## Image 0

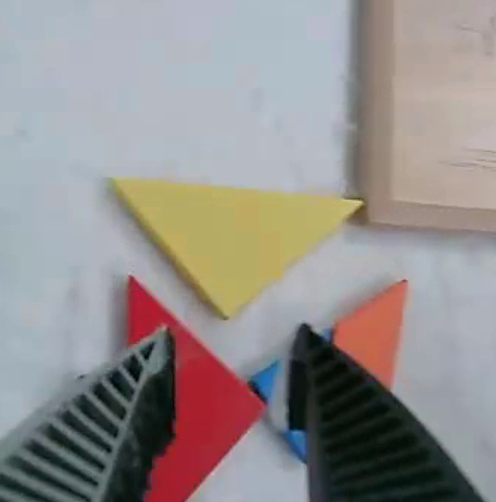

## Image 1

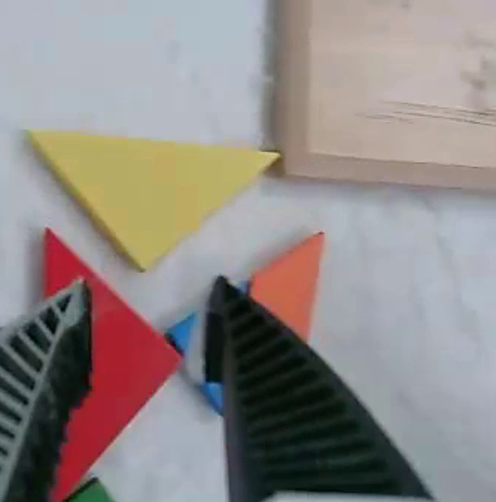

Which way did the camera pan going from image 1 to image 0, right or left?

left

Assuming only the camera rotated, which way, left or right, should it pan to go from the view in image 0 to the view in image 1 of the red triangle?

right

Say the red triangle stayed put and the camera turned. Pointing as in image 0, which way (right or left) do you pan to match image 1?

right

